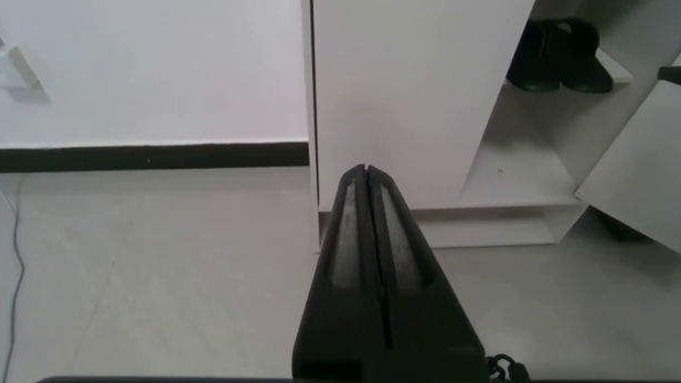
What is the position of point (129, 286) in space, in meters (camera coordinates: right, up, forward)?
(-0.354, -0.159, 0.590)

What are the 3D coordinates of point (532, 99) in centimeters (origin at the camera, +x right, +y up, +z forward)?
(37.2, 17.8, 70.1)

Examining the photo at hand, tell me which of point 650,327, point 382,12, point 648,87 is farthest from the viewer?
point 650,327

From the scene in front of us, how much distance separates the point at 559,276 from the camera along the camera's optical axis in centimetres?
64.3

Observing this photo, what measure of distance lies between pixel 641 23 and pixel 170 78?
71.4 centimetres

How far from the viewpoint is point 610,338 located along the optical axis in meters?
0.574

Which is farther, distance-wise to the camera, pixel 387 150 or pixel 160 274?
pixel 160 274

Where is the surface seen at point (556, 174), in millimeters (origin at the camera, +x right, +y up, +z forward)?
(360, 27, 602)

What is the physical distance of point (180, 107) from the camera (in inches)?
26.30

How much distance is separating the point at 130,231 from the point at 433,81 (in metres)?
0.589

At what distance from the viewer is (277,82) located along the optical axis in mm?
648

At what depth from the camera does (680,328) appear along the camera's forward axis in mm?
589

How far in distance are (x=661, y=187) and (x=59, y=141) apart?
40.07 inches

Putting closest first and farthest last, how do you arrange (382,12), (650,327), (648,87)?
(382,12) → (648,87) → (650,327)

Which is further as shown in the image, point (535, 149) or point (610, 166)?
point (535, 149)

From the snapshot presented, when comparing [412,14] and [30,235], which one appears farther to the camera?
[30,235]

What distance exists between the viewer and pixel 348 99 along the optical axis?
0.415 metres

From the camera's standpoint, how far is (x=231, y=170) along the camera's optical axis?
751 millimetres

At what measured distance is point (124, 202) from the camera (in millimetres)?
697

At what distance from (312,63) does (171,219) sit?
45.6 cm

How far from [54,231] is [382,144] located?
0.630 m

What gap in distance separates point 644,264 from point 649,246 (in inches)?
1.83

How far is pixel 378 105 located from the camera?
42.4 centimetres
